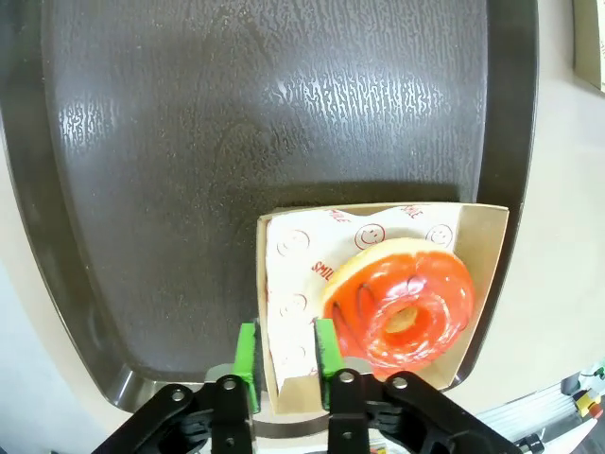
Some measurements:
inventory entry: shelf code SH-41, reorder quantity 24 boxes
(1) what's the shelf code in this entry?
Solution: SH-41
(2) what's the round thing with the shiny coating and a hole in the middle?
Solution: a glazed donut
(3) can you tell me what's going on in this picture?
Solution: a gripper with green fingertips is at the edge of an open paper box holding a red-orange glazed donut, sitting on a dark baking tray.
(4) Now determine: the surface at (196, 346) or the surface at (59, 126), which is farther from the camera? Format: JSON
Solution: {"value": "surface at (196, 346)"}
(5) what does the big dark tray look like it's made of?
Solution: metal, with a dark coating
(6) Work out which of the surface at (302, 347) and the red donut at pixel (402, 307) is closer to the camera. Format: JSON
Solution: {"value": "red donut at pixel (402, 307)"}
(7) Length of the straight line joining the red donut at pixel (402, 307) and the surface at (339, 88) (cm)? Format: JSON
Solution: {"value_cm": 12.2}
